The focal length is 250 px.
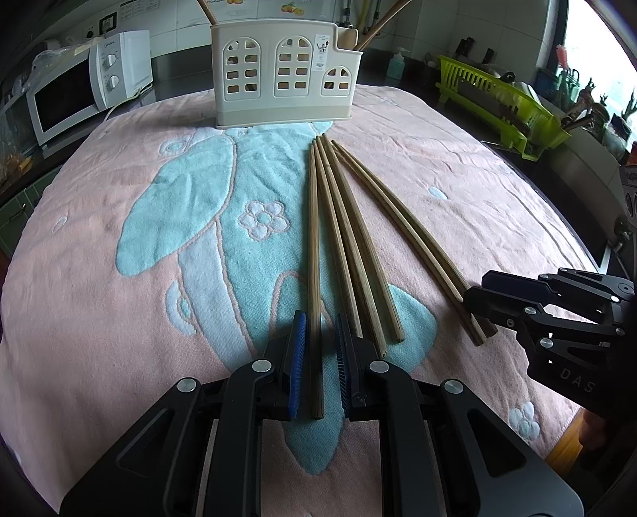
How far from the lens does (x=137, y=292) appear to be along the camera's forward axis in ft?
0.400

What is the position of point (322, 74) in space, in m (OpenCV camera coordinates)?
(0.002, -0.230, 0.247)

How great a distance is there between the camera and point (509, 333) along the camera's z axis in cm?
13.3

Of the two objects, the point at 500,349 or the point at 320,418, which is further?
the point at 500,349

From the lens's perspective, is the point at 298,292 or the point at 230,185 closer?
the point at 298,292

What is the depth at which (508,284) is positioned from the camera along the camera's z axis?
0.432ft

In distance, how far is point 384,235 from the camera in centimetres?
17.6

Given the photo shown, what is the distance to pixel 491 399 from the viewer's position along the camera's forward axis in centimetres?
10.4

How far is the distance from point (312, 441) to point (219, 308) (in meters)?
0.086

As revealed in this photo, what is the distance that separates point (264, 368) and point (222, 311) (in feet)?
0.206

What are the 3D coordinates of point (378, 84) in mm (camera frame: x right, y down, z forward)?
(195, -587, 666)

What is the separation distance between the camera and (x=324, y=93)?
10.66 inches

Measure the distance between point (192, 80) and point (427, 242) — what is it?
848 millimetres

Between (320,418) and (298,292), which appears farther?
(298,292)

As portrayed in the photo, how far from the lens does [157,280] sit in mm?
130

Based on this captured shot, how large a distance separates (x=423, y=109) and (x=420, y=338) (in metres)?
0.526

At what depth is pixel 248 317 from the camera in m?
0.128
